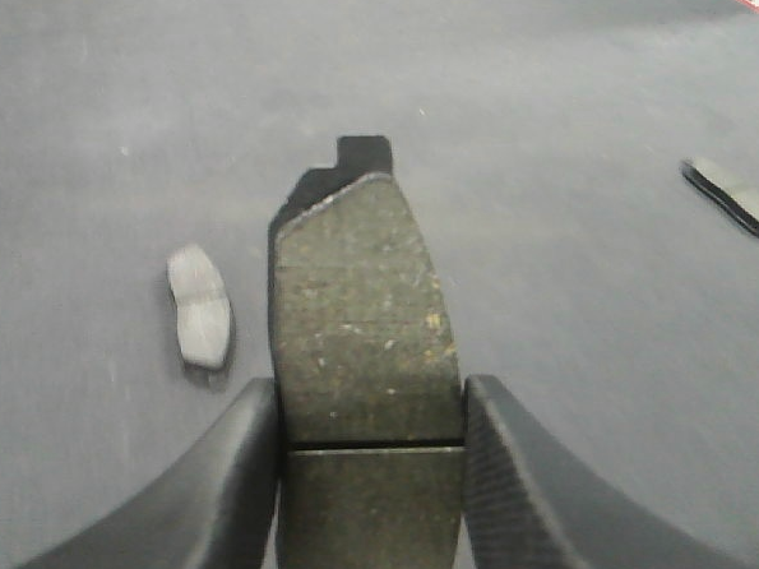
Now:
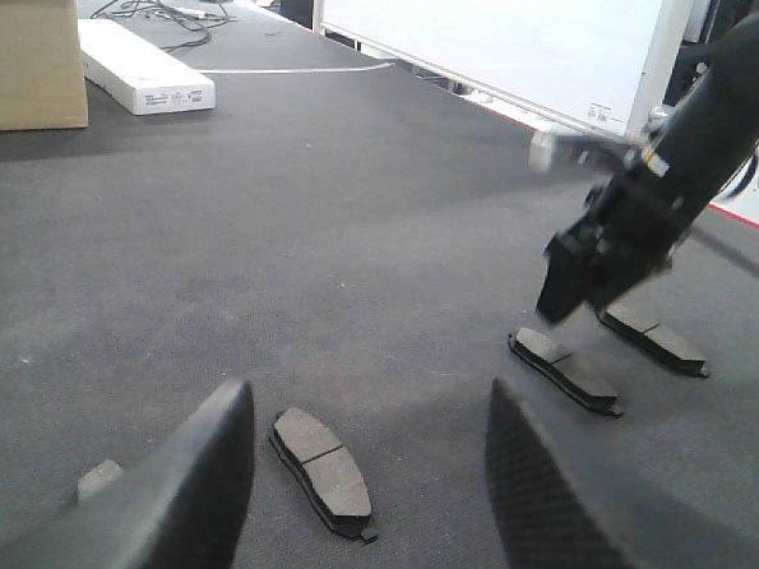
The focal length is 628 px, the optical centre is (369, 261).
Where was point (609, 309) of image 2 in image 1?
[696, 164]
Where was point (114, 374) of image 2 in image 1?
[201, 172]
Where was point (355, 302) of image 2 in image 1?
[432, 131]
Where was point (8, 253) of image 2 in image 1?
[108, 47]
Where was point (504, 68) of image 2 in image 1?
out of view
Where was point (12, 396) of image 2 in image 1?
[113, 181]
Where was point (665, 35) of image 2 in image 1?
out of view
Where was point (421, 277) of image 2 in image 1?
[504, 112]
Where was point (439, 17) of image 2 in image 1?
out of view
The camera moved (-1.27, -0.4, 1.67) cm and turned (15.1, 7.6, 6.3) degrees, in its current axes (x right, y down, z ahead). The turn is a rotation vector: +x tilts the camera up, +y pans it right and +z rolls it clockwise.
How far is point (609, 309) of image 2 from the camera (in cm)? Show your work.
Match in image 1: (696, 164)
Lens distortion: small
Without the rotation = (696, 164) rotated by (-15.1, -7.6, -6.3) degrees = (590, 303)
Parallax in x = 590 - 609 = -19 px
Pixels from centre = 590 - 369 = 221 px
Depth = (focal length * move right - pixels from centre * move ahead) / parallax = (628 * (-1.27) - 221 * 1.67) / (-19) = (-797.56 - 369.07) / (-19) = -1166.63 / (-19) = 61.4 cm
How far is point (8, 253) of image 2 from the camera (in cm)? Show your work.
Match in image 1: (108, 47)
Lens distortion: small
Without the rotation = (108, 47) rotated by (-15.1, -7.6, -6.3) degrees = (6, 246)
Parallax in y = 246 - 253 = -7 px, too small to triangulate
Estimated depth ~ 61.9 cm
